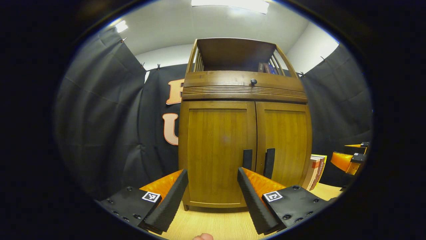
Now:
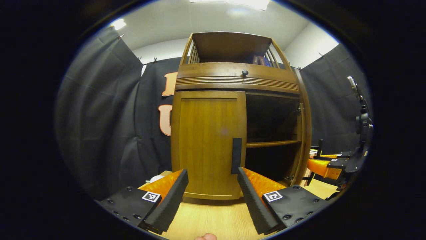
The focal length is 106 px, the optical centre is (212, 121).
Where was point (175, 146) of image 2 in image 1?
[183, 157]
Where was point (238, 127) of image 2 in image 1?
[247, 139]
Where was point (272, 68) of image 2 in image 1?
[278, 76]
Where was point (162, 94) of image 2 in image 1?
[166, 102]
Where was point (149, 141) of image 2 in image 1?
[153, 149]
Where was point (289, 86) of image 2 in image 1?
[296, 95]
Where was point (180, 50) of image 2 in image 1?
[184, 57]
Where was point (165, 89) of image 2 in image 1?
[169, 97]
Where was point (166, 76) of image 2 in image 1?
[170, 83]
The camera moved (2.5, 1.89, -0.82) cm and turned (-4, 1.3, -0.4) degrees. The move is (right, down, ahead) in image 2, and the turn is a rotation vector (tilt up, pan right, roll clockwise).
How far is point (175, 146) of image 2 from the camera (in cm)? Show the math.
In image 1: (183, 157)
Lens distortion: too large to triangulate
Depth ~ 37.8 cm
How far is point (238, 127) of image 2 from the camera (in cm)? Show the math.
In image 1: (247, 139)
Lens distortion: small
With the camera's turn undone = (247, 139) rotated by (4, -1.3, 0.4) degrees = (244, 132)
Parallax in x = 244 - 238 = 6 px, too small to triangulate
Depth ~ 37.3 cm
